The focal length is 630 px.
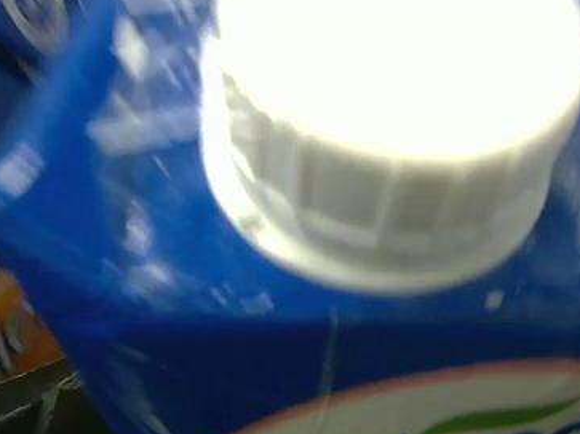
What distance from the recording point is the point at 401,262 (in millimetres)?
55

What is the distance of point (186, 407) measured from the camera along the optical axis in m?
0.064

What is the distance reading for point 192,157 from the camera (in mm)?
63

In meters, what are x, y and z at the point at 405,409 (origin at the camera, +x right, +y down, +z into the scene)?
(0.012, 0.020, 0.062)

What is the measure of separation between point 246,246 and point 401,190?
0.016 m

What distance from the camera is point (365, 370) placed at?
5.8cm

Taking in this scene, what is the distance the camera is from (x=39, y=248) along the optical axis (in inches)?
2.33

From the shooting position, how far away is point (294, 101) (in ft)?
0.168

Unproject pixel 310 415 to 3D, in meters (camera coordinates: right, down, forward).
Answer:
(0.002, 0.020, 0.063)

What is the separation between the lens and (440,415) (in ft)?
0.208

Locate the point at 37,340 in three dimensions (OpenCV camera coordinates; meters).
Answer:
(-0.046, 0.023, 0.119)

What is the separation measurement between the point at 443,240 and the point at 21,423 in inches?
2.50

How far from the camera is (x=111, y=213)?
60 millimetres

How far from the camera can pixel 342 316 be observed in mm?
55
